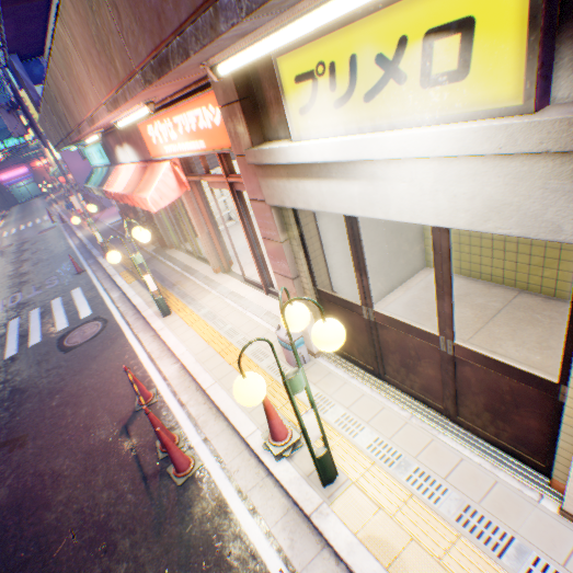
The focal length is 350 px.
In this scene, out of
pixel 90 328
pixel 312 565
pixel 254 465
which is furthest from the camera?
pixel 90 328

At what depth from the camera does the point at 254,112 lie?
412 cm

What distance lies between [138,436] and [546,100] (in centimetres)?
622

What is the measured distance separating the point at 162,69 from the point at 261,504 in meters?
4.64

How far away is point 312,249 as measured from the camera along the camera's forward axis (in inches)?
194

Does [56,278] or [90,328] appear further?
[56,278]

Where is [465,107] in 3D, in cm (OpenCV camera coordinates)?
(106, -106, 221)

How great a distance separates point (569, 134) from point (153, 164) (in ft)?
25.3

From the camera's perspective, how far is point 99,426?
595 cm

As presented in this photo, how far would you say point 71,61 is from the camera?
519 centimetres

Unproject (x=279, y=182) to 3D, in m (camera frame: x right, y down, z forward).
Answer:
(-0.09, -1.19, 4.08)

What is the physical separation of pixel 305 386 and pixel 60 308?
11.3 metres

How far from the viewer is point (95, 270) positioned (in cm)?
1400

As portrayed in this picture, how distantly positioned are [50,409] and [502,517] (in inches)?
300

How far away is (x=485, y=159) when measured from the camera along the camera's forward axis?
87.7 inches

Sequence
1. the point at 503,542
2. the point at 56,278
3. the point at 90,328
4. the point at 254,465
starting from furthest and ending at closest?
the point at 56,278 > the point at 90,328 > the point at 254,465 > the point at 503,542

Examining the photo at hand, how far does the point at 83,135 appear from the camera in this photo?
25.3 feet

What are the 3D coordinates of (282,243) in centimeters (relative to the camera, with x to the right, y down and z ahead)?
(-7, -57, 483)

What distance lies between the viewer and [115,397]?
6.55m

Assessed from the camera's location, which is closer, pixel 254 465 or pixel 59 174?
pixel 254 465

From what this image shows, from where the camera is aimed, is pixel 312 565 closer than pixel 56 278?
Yes

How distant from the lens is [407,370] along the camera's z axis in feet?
14.3

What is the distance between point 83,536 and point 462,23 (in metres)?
6.27
